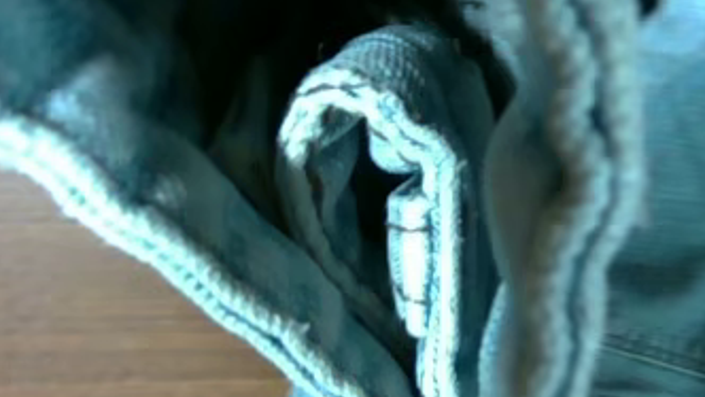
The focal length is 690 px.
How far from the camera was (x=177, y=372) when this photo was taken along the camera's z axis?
289 mm

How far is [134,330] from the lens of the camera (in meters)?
0.28

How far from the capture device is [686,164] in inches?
9.94

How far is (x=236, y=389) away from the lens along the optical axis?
29.1cm

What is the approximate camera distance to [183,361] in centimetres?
28.8

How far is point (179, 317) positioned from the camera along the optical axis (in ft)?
0.93
